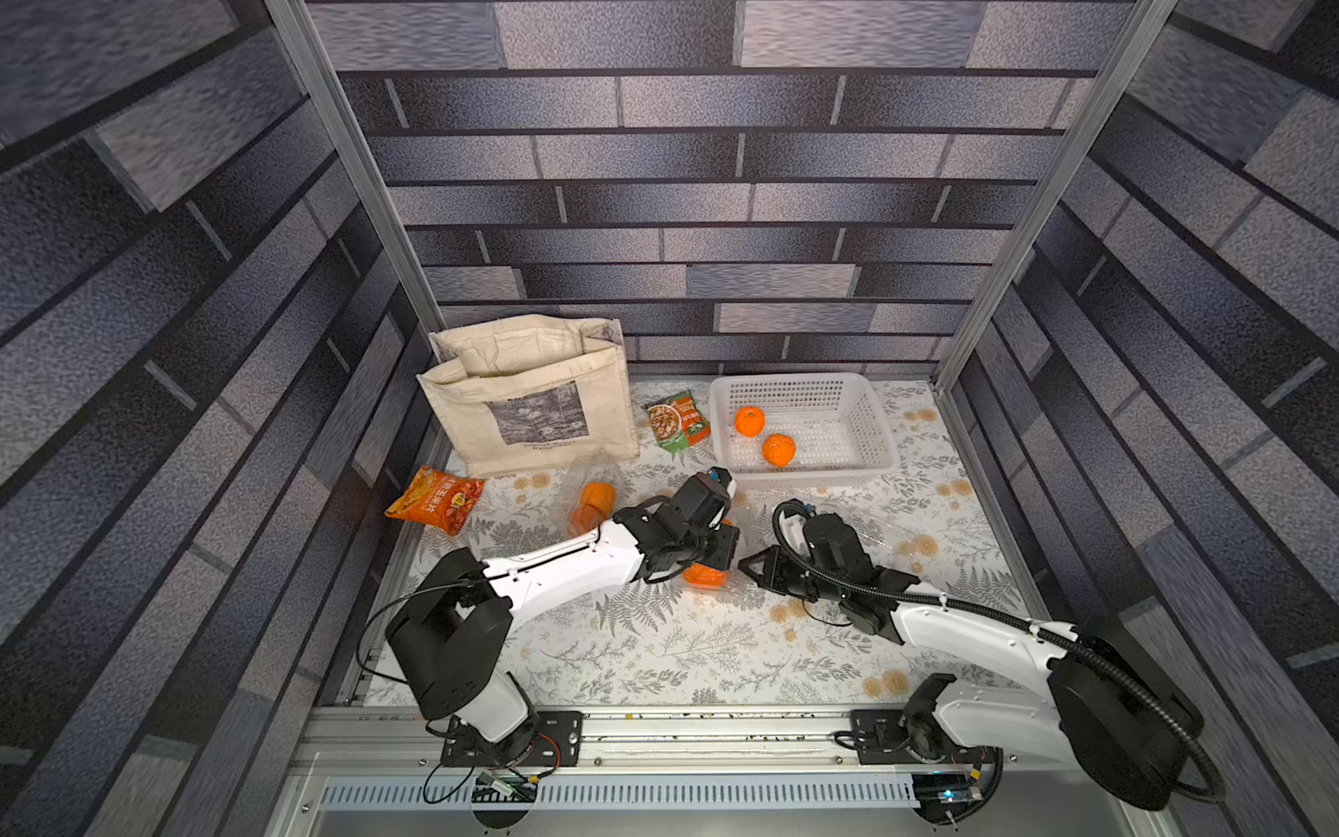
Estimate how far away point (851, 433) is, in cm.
111.2
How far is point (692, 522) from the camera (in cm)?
65.3
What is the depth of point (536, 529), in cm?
98.2
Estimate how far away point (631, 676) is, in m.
0.815
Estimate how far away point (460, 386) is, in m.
0.851
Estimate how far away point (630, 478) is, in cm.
106.4
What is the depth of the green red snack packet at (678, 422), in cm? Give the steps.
Endpoints: (666, 398), (690, 446)
Actual size ≈ 12.7 cm
Size in the image = √((690 - 666)² + (446 - 398)²) = 54 px
Focal length ≈ 510 px
Depth = focal length × actual size / size in the image = 510 × 12.7 / 54 = 119.9 cm
